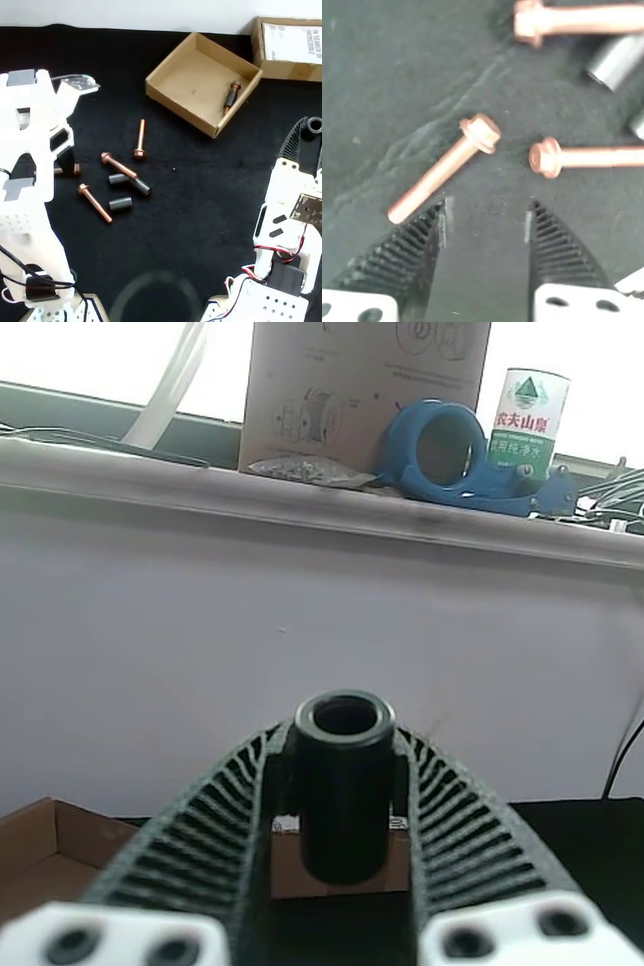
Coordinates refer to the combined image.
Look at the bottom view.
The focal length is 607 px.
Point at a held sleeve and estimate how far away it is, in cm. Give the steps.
Pixel: (341, 793)
Edges: (339, 884), (345, 690)
Size in pixels = sqrt((345 - 339)^2 + (884 - 690)^2) = 194 px
Physical size: about 4.3 cm
Depth = focal length * physical size / size in pixels = 607 * 4.3 / 194 = 13.5 cm
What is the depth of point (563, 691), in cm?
60.1
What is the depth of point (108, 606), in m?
0.44
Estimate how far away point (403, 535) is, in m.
0.48
